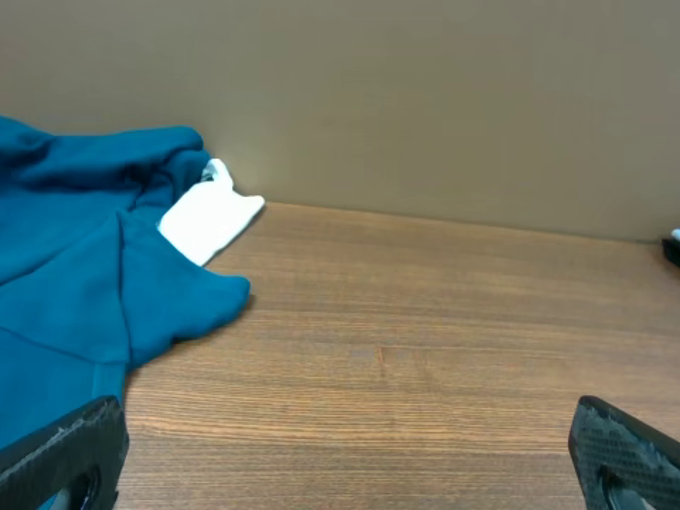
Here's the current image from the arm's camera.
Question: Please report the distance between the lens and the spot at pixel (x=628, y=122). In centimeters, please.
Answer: It's roughly 58.4 cm from the lens.

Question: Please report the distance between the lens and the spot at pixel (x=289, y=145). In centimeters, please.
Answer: It's roughly 58.1 cm from the lens.

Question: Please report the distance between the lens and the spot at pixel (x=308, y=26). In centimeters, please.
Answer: It's roughly 50.9 cm from the lens.

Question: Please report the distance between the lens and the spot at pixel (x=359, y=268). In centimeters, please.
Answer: It's roughly 49.9 cm from the lens.

